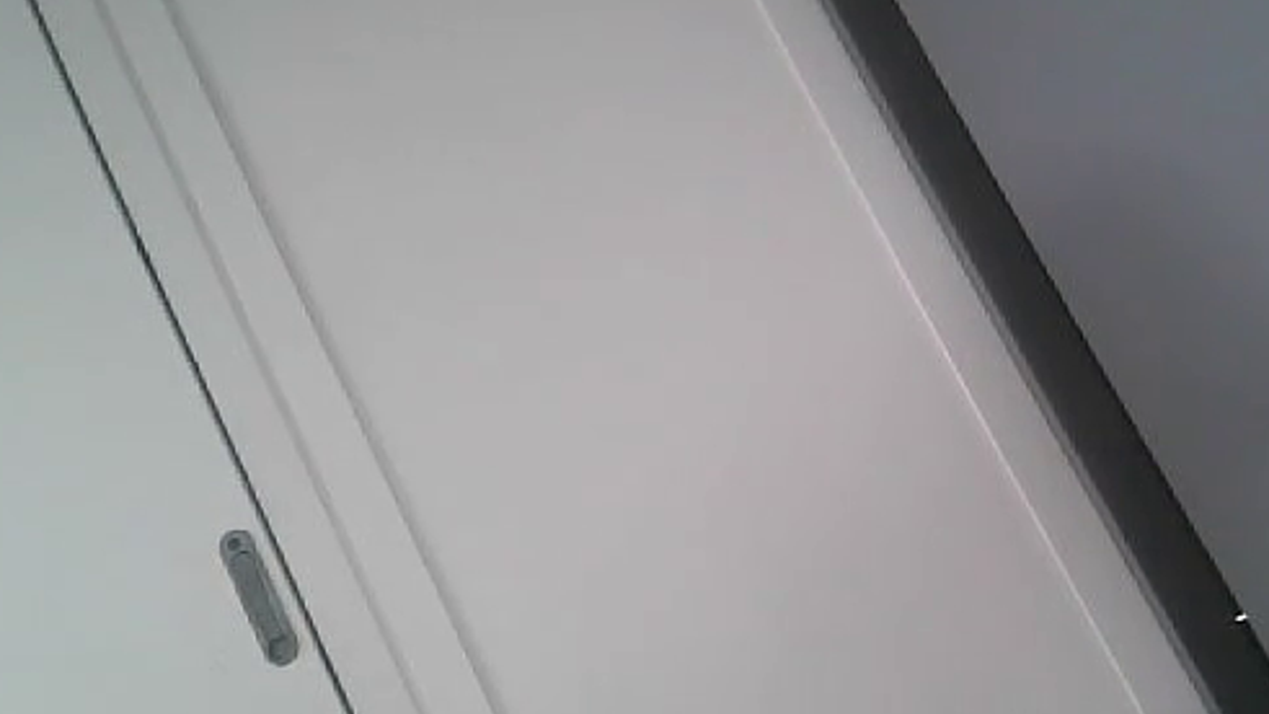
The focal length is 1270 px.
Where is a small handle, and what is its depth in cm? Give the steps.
Pixel: (259, 596)
Endpoints: (230, 530), (289, 663)
Apparent size = sqrt((289 - 230)^2 + (663 - 530)^2) = 145 px
True size ≈ 14.6 cm
Depth = focal length * true size / apparent size = 1270 * 14.6 / 145 = 127.9 cm
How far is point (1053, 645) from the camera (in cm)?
121.2
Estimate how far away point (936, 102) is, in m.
1.287
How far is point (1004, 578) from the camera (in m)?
1.228
